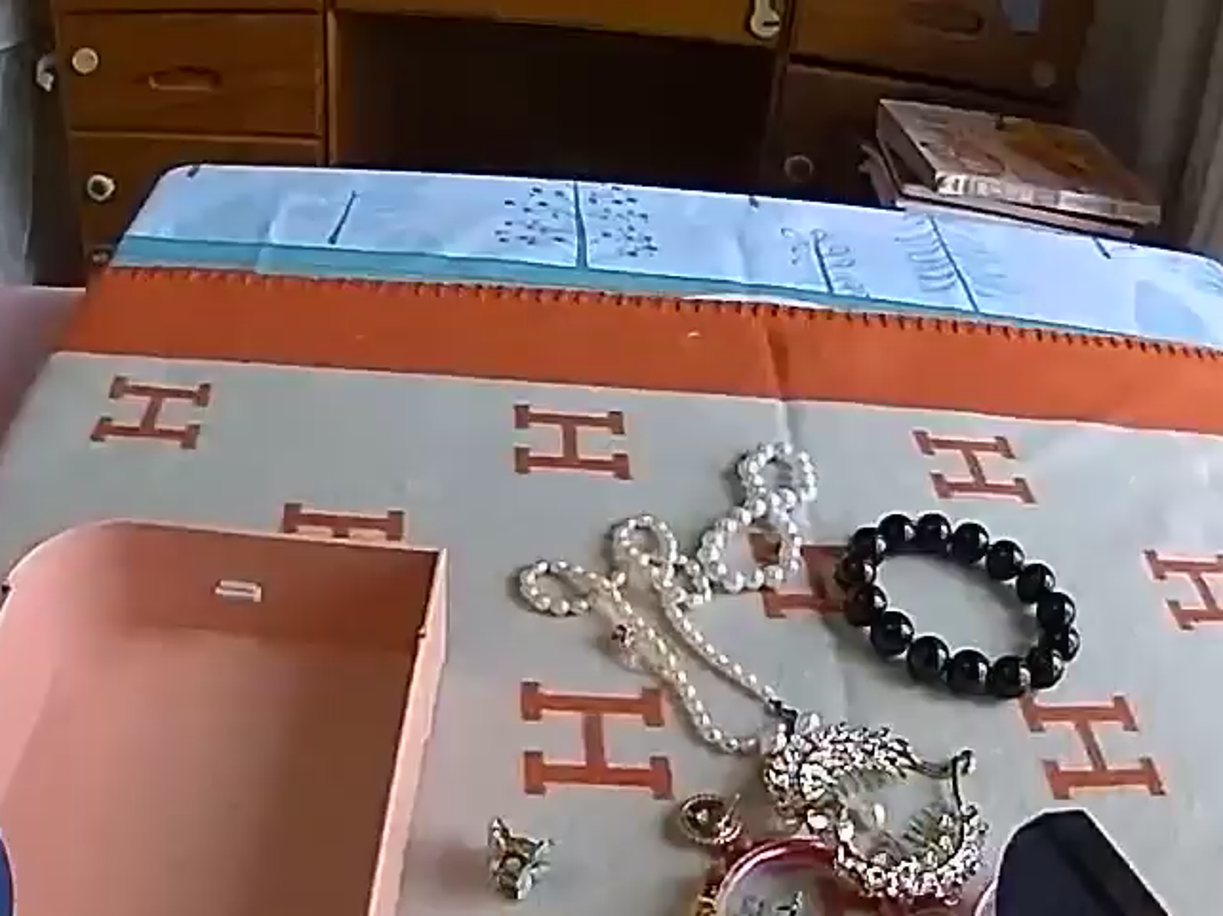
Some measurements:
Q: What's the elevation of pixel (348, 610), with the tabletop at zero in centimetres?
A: 2.2 cm
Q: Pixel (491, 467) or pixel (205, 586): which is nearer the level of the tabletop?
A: Pixel (491, 467)
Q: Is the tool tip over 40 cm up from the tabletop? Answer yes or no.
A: No
